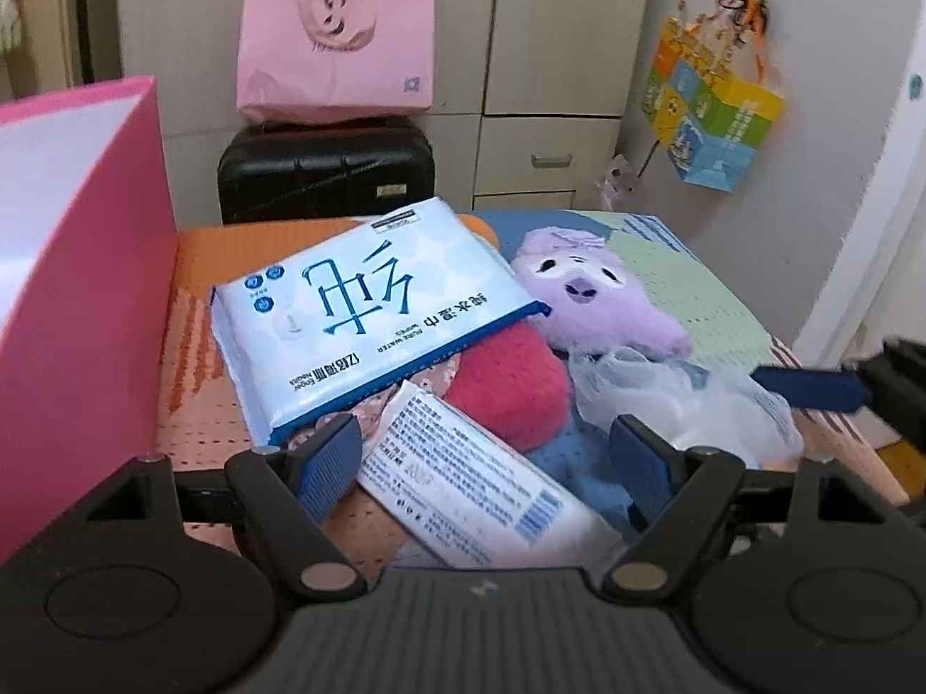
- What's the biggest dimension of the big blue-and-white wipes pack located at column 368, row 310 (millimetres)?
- around 120 mm
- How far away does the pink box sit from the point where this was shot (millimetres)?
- Somewhere near 114 mm.
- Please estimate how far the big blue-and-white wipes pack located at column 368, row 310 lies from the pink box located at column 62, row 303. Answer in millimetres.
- Close to 115 mm.
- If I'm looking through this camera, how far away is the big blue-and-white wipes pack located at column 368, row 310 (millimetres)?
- About 202 mm.
